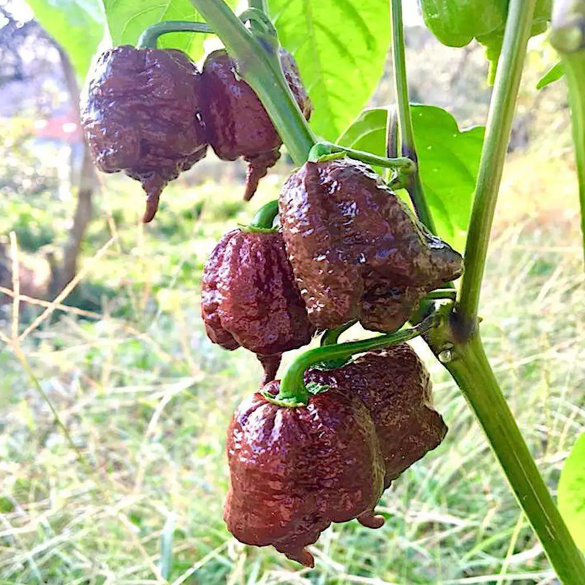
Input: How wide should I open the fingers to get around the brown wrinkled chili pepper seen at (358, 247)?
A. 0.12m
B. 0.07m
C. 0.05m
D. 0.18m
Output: C
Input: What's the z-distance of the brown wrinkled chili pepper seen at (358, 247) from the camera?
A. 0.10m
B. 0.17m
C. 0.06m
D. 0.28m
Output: D
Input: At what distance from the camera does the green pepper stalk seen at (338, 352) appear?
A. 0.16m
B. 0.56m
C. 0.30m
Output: C
